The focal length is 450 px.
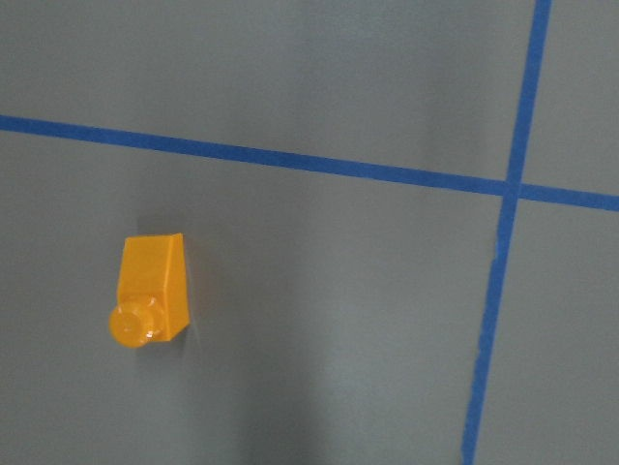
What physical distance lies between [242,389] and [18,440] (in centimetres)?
17.0

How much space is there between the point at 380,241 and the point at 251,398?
0.141 metres

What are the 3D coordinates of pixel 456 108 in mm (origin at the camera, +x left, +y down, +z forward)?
(-94, -79, 288)

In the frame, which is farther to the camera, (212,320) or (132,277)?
(212,320)

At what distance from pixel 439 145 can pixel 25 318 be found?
1.012 ft

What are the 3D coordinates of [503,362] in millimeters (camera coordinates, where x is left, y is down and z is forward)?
(-130, 89, 301)

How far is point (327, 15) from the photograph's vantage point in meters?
0.287

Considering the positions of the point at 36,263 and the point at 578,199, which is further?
the point at 36,263

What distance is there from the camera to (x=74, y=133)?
30.1 centimetres

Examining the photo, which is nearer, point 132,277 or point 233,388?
point 132,277

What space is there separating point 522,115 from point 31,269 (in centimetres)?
34.6

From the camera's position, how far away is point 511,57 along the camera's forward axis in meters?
0.283

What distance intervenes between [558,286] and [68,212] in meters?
0.334

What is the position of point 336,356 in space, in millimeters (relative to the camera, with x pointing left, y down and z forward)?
(-17, 86, 307)

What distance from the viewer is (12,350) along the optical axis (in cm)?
31.7

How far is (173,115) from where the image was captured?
297 mm

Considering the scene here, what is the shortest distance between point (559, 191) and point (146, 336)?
271mm

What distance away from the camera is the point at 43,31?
0.972 feet

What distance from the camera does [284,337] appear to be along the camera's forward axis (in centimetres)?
30.7

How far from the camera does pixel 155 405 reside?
0.316m

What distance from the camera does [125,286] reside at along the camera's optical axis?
0.893ft
